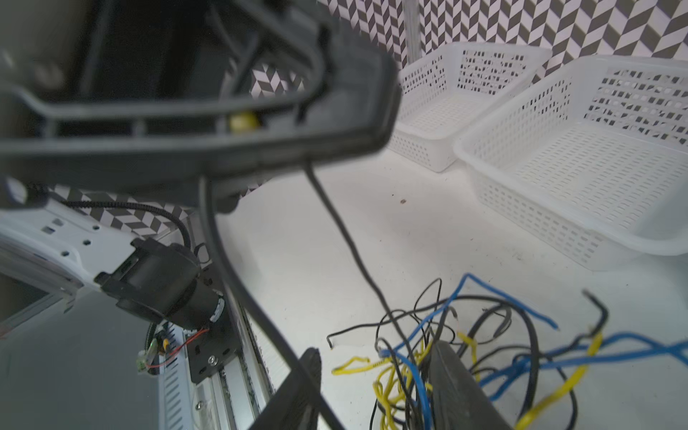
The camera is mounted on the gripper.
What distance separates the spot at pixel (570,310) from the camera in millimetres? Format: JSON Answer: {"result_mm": 285}
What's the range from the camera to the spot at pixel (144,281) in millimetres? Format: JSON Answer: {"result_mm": 282}
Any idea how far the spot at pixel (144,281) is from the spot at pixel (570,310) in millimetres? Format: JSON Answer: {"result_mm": 505}
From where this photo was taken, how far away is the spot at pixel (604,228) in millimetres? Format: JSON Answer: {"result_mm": 244}
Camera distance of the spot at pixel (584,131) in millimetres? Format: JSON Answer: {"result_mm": 463}
